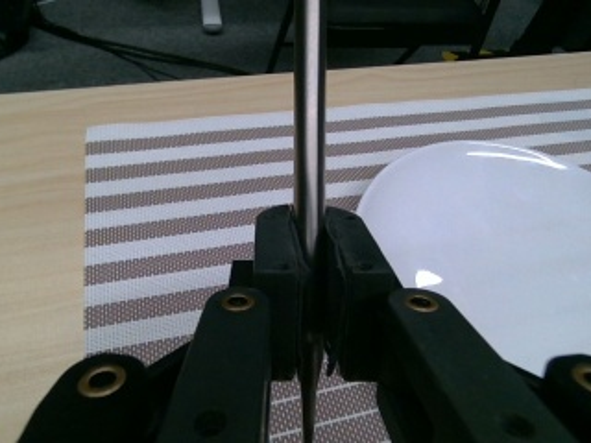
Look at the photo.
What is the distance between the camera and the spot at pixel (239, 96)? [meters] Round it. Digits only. 0.29
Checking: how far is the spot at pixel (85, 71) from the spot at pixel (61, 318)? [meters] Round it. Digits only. 1.36
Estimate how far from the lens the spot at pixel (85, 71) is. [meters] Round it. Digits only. 1.28
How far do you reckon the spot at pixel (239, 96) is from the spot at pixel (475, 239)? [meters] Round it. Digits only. 0.18
